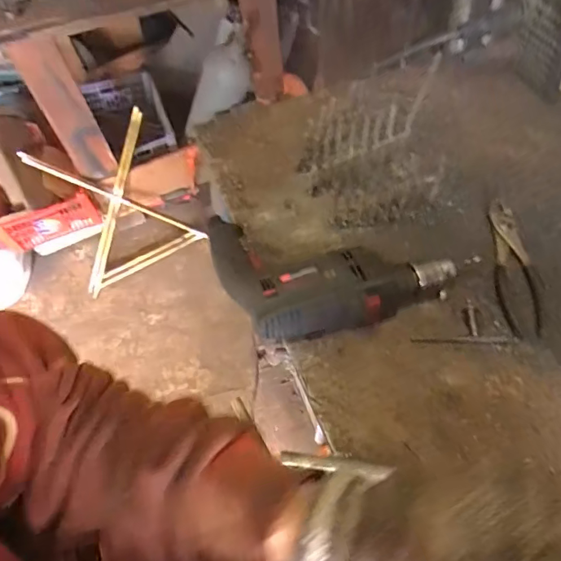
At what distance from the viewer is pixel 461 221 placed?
60.1 cm

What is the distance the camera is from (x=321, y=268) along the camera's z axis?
1.640 feet

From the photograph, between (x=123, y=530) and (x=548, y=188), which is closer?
(x=123, y=530)

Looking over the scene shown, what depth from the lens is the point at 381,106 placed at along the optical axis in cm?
59.5

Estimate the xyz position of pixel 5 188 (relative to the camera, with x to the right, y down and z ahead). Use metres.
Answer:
(-0.832, -0.278, 1.350)

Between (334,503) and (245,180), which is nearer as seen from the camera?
(334,503)

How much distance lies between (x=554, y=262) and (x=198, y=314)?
1.132 metres

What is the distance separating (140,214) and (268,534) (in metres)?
1.491

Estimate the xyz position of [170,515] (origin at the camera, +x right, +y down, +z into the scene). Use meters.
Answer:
(-0.057, 0.121, 0.231)

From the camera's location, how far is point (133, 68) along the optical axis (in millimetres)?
1812

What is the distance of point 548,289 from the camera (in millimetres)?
543

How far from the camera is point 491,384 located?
0.486 m

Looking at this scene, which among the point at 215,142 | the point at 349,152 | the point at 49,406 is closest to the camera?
the point at 49,406

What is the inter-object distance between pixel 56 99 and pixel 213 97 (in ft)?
1.549

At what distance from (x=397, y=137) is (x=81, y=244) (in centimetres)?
131.5

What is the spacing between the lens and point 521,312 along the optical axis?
0.527 meters

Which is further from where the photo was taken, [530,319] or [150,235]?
[150,235]

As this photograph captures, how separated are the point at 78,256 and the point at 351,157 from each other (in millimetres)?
1263

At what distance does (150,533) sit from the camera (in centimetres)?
23.4

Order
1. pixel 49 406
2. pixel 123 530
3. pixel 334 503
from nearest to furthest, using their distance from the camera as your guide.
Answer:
pixel 334 503, pixel 123 530, pixel 49 406

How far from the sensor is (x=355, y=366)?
50.6cm

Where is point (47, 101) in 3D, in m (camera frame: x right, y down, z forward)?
(-0.670, -0.514, 1.282)
